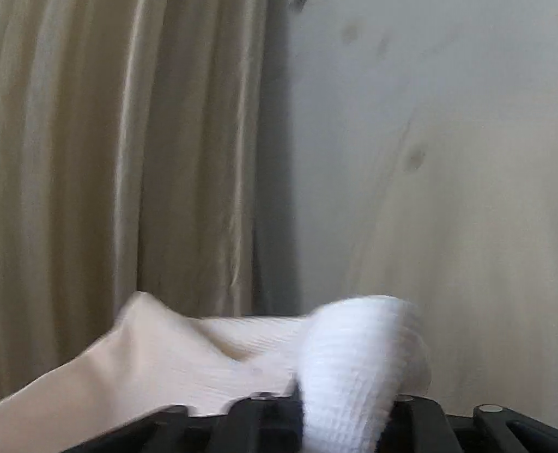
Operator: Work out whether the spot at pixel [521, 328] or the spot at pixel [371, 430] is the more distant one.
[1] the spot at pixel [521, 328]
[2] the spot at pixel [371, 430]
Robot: [1] the spot at pixel [521, 328]
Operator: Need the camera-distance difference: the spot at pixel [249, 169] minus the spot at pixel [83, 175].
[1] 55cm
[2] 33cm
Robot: [2] 33cm
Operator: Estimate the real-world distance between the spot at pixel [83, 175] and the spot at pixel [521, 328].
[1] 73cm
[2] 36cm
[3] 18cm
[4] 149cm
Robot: [1] 73cm
